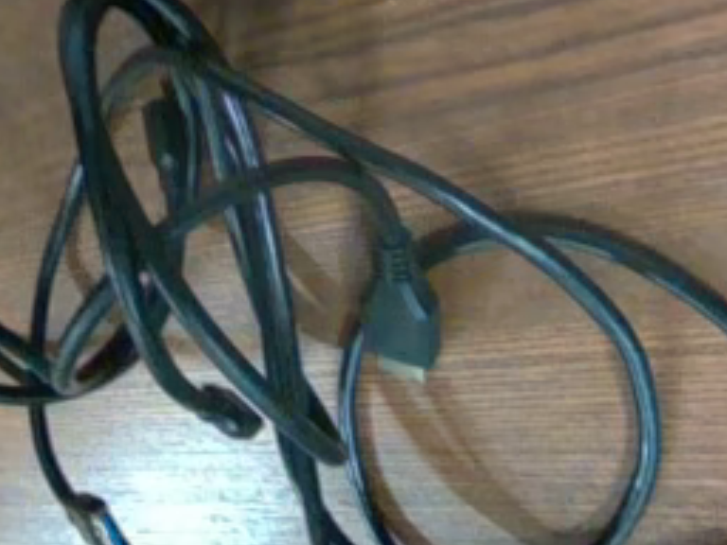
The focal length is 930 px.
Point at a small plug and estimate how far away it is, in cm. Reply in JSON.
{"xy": [401, 330], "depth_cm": 25.7}
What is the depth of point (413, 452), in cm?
27.4
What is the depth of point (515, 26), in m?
0.224
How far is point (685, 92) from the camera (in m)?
0.208
